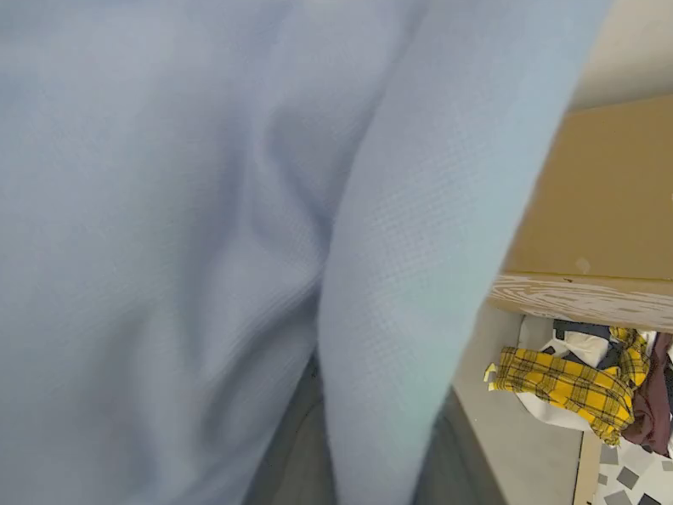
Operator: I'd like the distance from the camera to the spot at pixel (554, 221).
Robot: 22.9 inches
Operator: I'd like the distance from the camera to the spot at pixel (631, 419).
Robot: 33.2 inches
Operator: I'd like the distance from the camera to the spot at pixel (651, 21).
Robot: 18.1 inches
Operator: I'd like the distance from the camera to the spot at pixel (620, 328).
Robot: 37.0 inches
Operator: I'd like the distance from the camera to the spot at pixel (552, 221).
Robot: 23.0 inches
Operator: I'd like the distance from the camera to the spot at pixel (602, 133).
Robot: 21.8 inches
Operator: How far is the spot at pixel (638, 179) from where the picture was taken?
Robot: 19.8 inches
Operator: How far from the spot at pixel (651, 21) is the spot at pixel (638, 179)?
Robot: 7.4 inches
